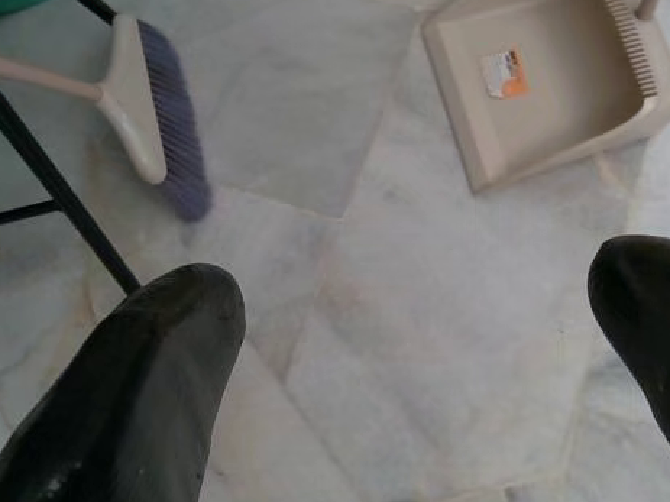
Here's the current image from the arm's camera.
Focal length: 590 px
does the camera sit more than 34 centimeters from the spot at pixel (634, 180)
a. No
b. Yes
b

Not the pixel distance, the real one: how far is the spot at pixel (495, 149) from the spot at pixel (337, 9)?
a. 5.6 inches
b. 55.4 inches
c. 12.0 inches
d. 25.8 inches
c

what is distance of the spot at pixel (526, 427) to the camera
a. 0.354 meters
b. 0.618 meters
b

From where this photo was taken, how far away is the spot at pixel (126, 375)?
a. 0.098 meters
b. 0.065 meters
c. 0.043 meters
b

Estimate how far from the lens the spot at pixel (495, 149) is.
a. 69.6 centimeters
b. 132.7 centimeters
a

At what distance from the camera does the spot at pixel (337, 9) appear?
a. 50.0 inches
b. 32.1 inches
b

